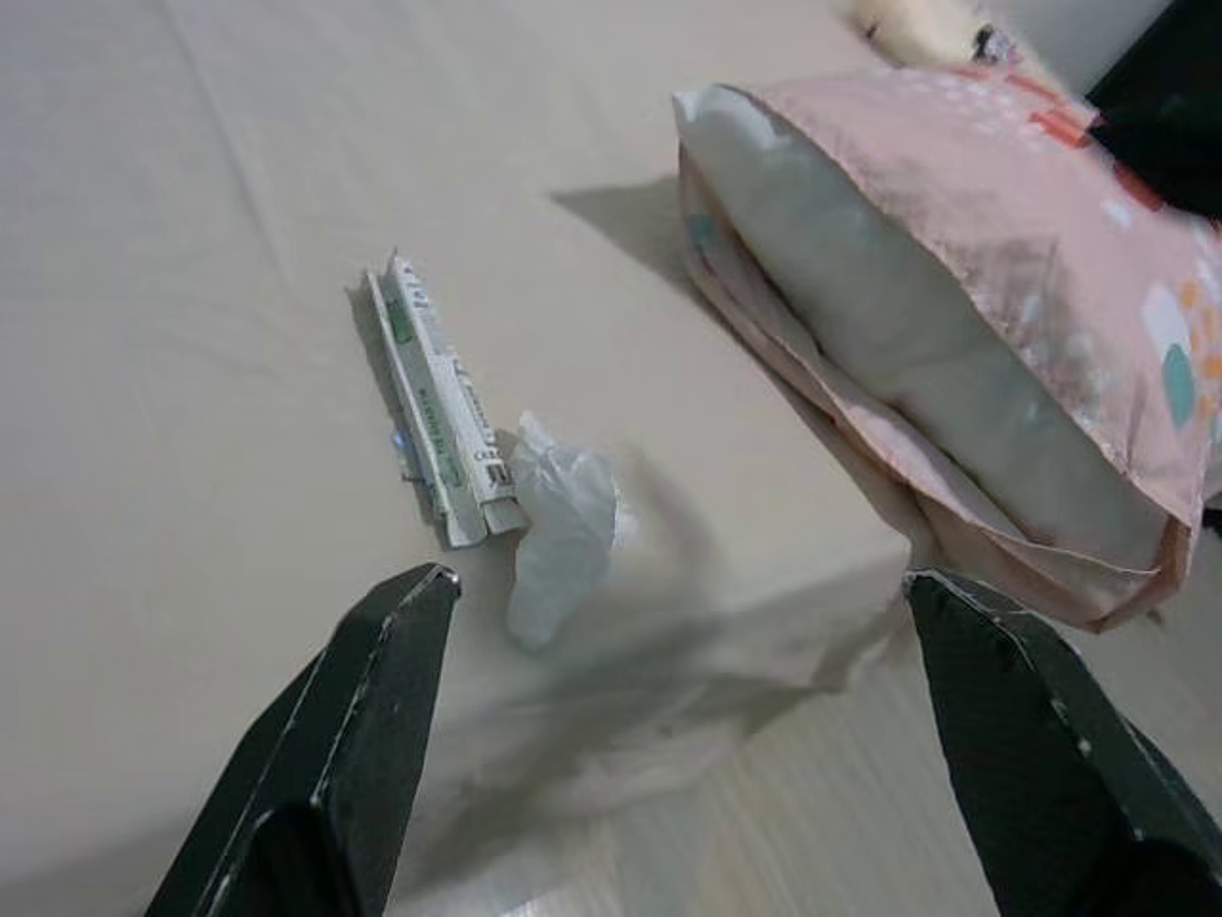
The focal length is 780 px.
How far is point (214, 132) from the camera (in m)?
0.40
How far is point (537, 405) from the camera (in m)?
0.39
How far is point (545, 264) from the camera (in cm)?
45.8
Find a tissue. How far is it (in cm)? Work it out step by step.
Location: (560, 520)
Opposite edges: (526, 531), (618, 533)
Size in the image = √((618 − 526)² + (533 − 531)²) = 92 px
Real size ≈ 4.0 cm
Distance from the camera = focal length × real size ÷ size in the image = 780 × 4.0 ÷ 92 = 33.9 cm
